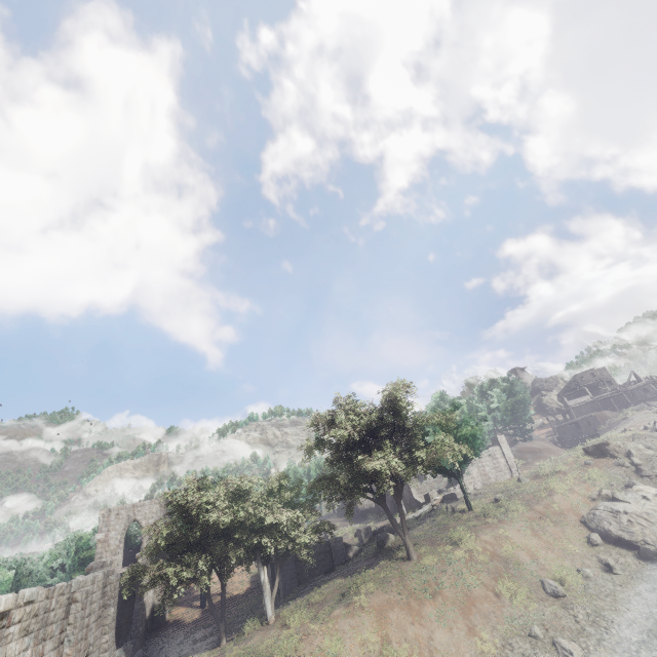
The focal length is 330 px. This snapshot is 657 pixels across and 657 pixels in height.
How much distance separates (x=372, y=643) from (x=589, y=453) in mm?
29266

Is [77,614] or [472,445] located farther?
[472,445]

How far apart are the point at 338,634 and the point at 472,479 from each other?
27.8 meters

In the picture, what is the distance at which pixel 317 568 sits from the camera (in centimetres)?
2883

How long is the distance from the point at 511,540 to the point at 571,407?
64.9 meters

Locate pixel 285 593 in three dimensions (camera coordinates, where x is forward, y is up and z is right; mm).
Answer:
(27000, -21811, -3502)

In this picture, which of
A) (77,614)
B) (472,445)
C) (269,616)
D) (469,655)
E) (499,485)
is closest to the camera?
(77,614)

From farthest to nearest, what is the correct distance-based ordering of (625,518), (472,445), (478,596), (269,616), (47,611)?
(472,445) > (625,518) > (269,616) > (478,596) > (47,611)

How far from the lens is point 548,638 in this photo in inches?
619

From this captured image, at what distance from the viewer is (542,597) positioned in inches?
715

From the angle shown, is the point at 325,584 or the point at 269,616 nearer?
the point at 269,616

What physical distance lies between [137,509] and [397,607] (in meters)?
27.7

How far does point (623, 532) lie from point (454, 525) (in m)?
11.0

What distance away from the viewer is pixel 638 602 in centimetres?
1756

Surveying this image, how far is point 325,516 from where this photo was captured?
207 ft

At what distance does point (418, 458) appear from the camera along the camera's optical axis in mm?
23438

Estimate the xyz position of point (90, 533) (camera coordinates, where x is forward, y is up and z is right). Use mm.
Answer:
(39188, -24431, -28350)

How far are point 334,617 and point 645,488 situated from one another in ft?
86.9

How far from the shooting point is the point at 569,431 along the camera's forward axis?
2440 inches

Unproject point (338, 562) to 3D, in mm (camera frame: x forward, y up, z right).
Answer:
(29297, -20828, 870)

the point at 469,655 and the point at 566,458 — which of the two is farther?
the point at 566,458

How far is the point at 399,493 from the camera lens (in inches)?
939

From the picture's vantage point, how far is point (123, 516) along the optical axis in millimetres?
32219
